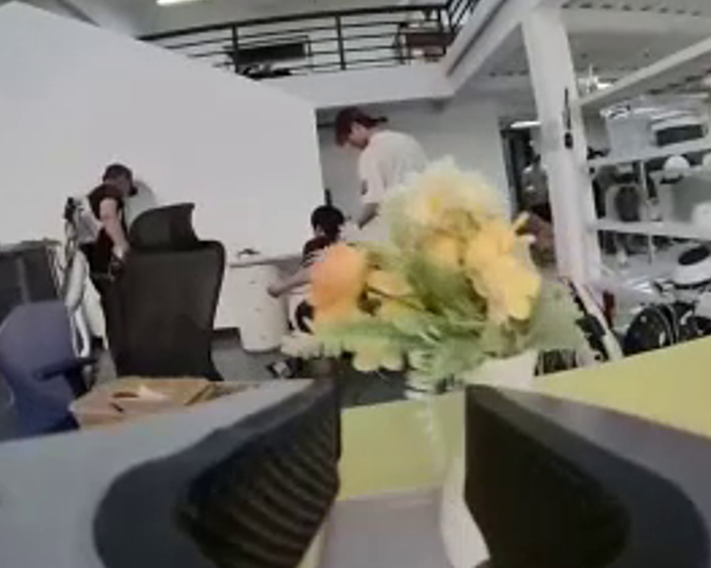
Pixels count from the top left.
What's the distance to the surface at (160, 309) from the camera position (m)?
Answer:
1.511m
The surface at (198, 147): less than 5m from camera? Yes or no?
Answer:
Yes
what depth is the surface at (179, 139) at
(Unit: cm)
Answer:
324.2cm
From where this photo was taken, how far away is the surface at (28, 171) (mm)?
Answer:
3201mm
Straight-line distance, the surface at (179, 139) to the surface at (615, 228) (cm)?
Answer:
340.6cm
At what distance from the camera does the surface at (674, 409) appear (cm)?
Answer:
50.5cm
